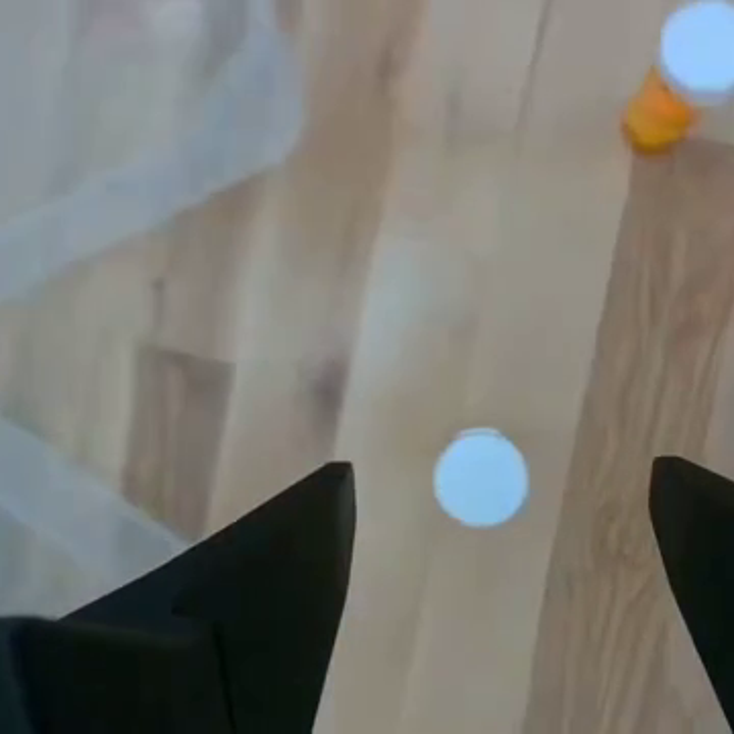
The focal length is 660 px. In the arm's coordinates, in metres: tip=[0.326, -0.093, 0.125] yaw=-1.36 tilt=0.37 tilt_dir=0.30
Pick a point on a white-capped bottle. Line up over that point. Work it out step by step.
White-capped bottle: pixel (482, 476)
Where the gripper would land: (486, 449)
Gap right in the image ~ -0.001 m
Gap up in the image ~ -0.008 m
Image right, in the arm's axes = (cos(yaw), sin(yaw)) = (cos(-1.36), sin(-1.36)) = (0.209, -0.978)
Image up, in the arm's axes = (-sin(yaw), cos(yaw)) = (0.978, 0.209)
Move = gap right * image right + gap up * image up = -0.001 * (0.209, -0.978) + (-0.008) * (0.978, 0.209) = (-0.008, -0.001) m
New position = tip + move = (0.326, -0.093) + (-0.008, -0.001) = (0.318, -0.094) m
Length of the move = sqrt((-0.008)**2 + (-0.001)**2) = 0.008 m
Lined up before the move (within 0.02 m)? 0.008 < 0.02, so yes
